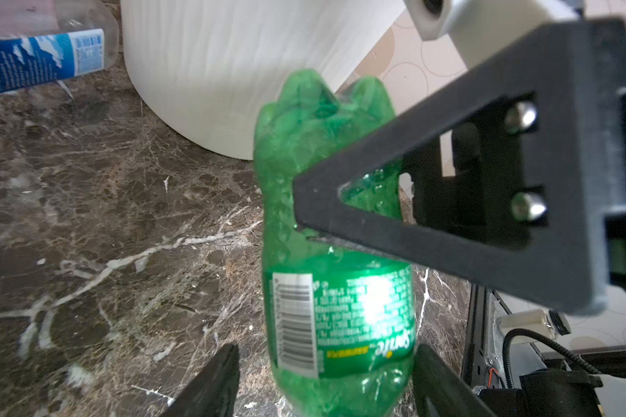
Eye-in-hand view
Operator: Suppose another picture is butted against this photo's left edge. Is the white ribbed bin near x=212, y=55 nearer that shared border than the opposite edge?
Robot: yes
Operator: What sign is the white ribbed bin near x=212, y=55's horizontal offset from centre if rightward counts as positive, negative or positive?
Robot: negative
